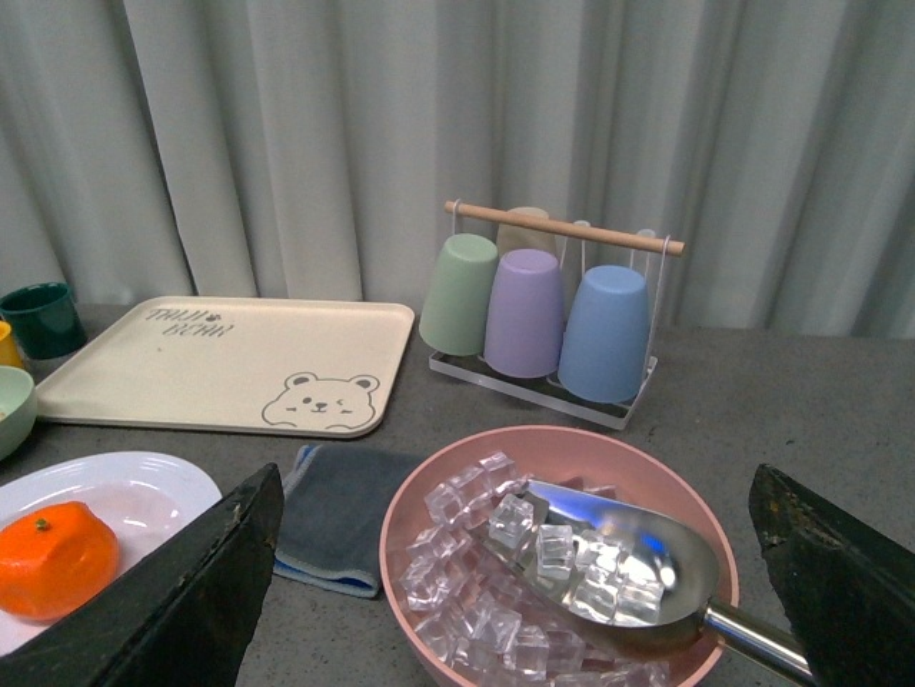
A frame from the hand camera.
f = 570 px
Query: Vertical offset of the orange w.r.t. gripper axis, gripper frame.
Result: down: 230 mm
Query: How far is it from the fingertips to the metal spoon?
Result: ~261 mm
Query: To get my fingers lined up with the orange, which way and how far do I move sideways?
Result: left: 270 mm
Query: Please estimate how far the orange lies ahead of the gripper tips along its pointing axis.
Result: ~177 mm
